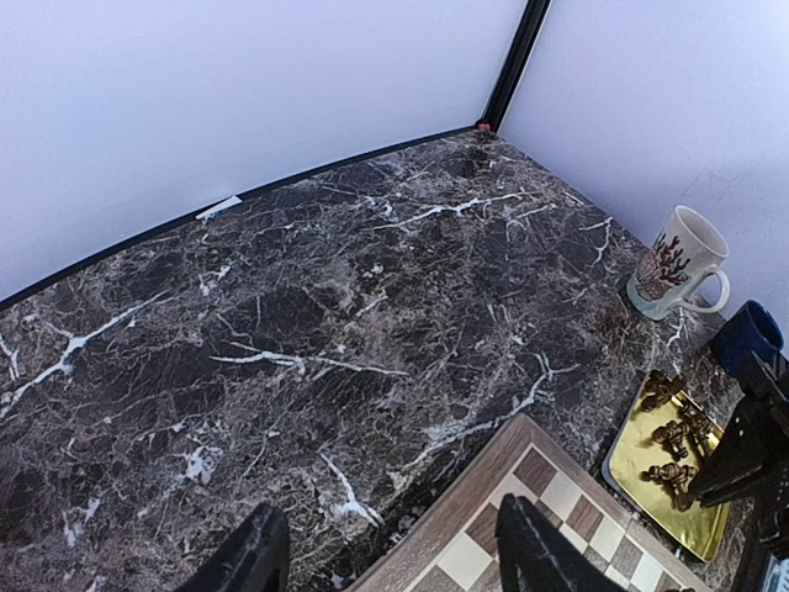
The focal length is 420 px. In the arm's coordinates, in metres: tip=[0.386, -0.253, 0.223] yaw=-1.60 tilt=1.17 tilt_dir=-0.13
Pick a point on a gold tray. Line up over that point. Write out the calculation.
Gold tray: at (697, 529)
Going straight down, the gripper lands at: (323, 580)
Error right in the image ≈ 0.369 m
Error up in the image ≈ 0.008 m
Image right, in the arm's axes = (cos(yaw), sin(yaw)) = (cos(-1.60), sin(-1.60)) = (-0.029, -1.000)
Image up, in the arm's axes = (-sin(yaw), cos(yaw)) = (1.000, -0.029)
Move = error right * image right + error up * image up = 0.369 * (-0.029, -1.000) + 0.008 * (1.000, -0.029) = (-0.003, -0.369) m
Target = tip + move = (0.386, -0.253) + (-0.003, -0.369) = (0.383, -0.622) m
Distance to move = sqrt((-0.003)^2 + (-0.369)^2) = 0.369 m
Already lined up (within 0.02 m)? 0.369 >= 0.02, so no
